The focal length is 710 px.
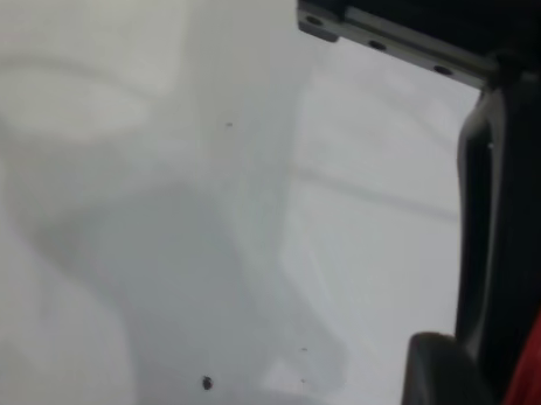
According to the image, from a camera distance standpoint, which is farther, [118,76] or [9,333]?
[118,76]

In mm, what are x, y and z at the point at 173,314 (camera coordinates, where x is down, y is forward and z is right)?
(41, 257, -35)

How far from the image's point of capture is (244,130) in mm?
314

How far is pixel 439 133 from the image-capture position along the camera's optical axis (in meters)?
0.385

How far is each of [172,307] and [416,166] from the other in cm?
16.3

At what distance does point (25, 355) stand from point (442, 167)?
23.5 centimetres

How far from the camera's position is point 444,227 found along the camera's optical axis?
0.355 m

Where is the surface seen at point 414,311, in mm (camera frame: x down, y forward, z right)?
(49, 322, 64)

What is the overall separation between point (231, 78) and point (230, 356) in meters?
0.128

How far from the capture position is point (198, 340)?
0.846 ft

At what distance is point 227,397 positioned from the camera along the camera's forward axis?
255 millimetres

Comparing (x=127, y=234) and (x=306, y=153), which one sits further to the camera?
(x=306, y=153)

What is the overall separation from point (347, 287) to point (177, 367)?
0.296 ft

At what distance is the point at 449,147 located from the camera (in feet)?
1.264

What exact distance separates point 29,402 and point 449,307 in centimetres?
19.6

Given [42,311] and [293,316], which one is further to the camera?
[293,316]

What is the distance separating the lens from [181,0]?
0.327 meters

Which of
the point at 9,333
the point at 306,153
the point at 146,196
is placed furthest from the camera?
the point at 306,153

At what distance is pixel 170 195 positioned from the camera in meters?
0.278

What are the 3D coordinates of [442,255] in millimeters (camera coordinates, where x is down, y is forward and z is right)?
(25, 346, 82)

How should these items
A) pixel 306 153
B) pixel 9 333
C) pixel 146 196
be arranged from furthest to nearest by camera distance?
pixel 306 153
pixel 146 196
pixel 9 333

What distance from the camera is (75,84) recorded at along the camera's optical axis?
27.5 cm

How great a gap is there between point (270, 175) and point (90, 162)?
82mm
